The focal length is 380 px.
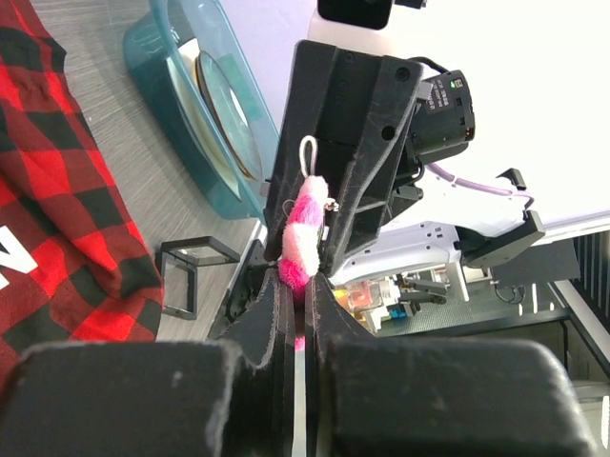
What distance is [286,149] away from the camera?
0.619 feet

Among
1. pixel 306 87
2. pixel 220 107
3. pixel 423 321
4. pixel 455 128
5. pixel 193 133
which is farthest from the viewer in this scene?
pixel 423 321

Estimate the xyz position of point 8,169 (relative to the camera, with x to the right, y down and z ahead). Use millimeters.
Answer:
(-223, -45, 277)

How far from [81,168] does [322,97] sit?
253mm

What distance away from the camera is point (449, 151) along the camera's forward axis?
1.061ft

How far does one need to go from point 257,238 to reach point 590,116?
709mm

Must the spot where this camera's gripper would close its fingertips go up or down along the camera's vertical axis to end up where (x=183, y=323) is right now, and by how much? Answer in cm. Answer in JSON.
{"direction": "down", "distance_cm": 9.5}

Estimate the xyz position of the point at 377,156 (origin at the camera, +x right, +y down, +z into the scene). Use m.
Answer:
(0.036, -0.037, 0.185)

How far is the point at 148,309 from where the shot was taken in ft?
1.16

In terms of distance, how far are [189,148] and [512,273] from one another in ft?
2.92

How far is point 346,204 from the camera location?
0.561 feet

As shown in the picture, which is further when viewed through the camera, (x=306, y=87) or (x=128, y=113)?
(x=128, y=113)

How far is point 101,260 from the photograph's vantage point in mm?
329

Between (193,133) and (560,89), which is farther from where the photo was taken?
(560,89)

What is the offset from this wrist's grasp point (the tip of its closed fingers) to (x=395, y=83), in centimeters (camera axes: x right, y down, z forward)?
(5.0, -9.6, 4.7)

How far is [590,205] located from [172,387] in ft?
3.44

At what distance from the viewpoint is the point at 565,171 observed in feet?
2.66

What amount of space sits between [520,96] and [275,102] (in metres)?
0.49

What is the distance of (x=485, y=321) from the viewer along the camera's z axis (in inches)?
203.32

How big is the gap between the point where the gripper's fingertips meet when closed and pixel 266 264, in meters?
0.52

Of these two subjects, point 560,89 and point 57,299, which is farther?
point 560,89

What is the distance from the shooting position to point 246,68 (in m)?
0.66

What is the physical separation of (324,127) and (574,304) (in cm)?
513.3

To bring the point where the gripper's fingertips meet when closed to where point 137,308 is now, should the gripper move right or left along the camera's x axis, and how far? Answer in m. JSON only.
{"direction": "left", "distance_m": 0.153}

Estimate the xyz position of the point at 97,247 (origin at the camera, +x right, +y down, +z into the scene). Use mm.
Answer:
(-182, 14, 325)

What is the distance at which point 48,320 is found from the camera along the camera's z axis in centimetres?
28.4

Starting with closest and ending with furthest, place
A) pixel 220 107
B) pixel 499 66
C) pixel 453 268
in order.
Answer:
pixel 220 107 < pixel 499 66 < pixel 453 268
